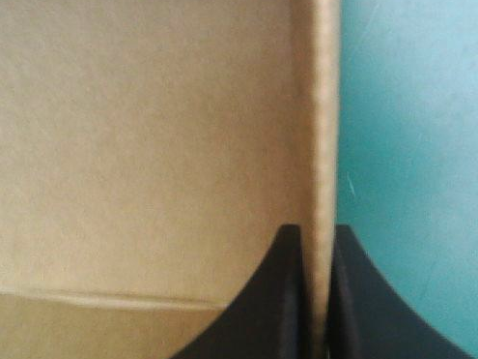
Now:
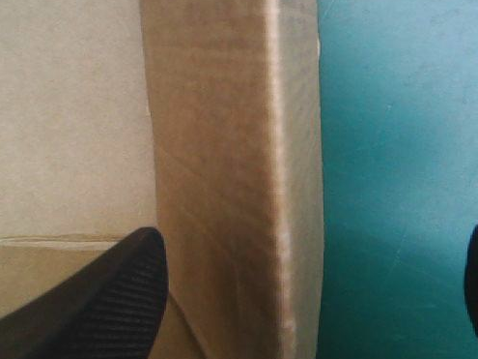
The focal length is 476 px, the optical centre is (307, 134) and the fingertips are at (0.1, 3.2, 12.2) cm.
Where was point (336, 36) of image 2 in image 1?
[369, 65]
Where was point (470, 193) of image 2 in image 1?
out of view
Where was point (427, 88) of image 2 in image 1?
[458, 119]
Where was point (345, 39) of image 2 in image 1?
[378, 68]
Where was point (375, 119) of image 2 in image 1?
[406, 149]
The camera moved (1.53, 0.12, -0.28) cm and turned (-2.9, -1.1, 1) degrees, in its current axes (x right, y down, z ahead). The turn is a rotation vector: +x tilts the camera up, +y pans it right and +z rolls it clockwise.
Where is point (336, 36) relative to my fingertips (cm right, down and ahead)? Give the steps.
In image 1: (369, 65)
Lens distortion: small
Corrected for the turn = (369, 65) rotated by (2.9, 1.1, -1) degrees = (377, 39)
Parallax in x = 377 − 336 = 41 px
Pixels from centre = 377 − 307 = 70 px
Depth = (focal length × move right − pixels from centre × move ahead) / parallax = (476 × 1.53 − 70 × (-0.28)) / 41 = (728.28 − (-19.6)) / 41 = 747.88 / 41 = 18.2 cm
Right of the camera = (x − centre x) × depth / focal length = (336 − 307) × 18.2 / 476 = 1.1 cm
Down from the camera = (y − centre y) × depth / focal length = (36 − 134) × 18.2 / 476 = -3.7 cm
Offset = (right, down, depth) − fingertips = (1.1, -3.7, 18.2) − (0.1, 3.2, 12.2) = (1.0, -6.9, 6.0) cm
Between the fingers? no
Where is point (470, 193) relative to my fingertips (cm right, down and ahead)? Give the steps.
In image 1: out of view, so can't triangulate
Depth ≈ 19.6 cm
Right of the camera = (x − centre x) × depth / focal length = (470 − 307) × 19.6 / 476 = 6.7 cm
Down from the camera = (y − centre y) × depth / focal length = (193 − 134) × 19.6 / 476 = 2.4 cm
Offset = (right, down, depth) − fingertips = (6.7, 2.4, 19.6) − (0.1, 3.2, 12.2) = (6.6, -0.8, 7.4) cm
Between the fingers? no
